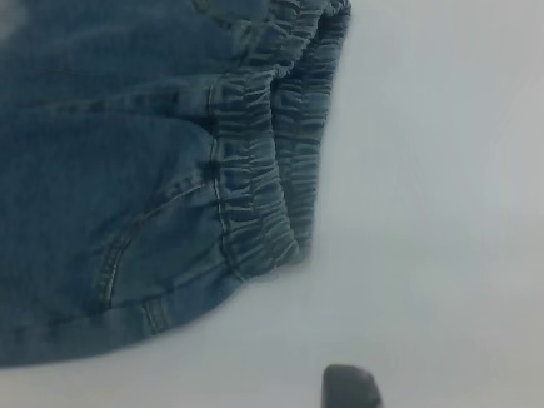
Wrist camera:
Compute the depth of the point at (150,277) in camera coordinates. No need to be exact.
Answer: 45 centimeters
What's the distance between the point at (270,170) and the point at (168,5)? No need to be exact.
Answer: 18 centimeters
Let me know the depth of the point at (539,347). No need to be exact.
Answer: 43 centimeters
